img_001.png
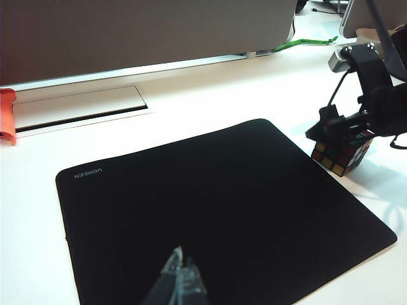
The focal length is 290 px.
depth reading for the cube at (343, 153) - 0.418 m.
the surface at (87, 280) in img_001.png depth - 0.295 m.
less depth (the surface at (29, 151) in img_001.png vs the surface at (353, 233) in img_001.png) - The surface at (353, 233) in img_001.png.
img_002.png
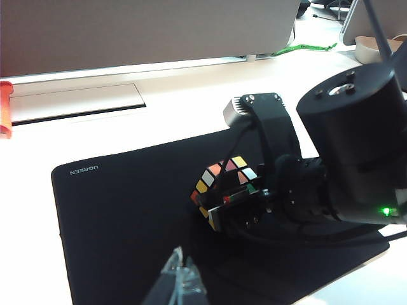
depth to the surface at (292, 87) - 0.662 m.
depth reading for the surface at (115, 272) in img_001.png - 0.302 m.
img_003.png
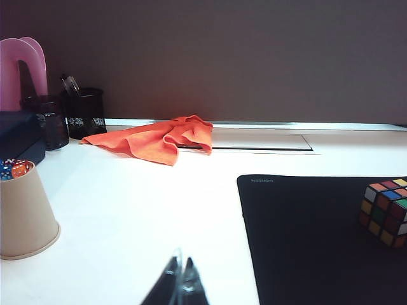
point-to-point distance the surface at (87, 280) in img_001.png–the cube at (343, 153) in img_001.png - 0.364 m.
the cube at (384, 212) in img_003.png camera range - 0.346 m.
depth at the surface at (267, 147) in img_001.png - 0.477 m.
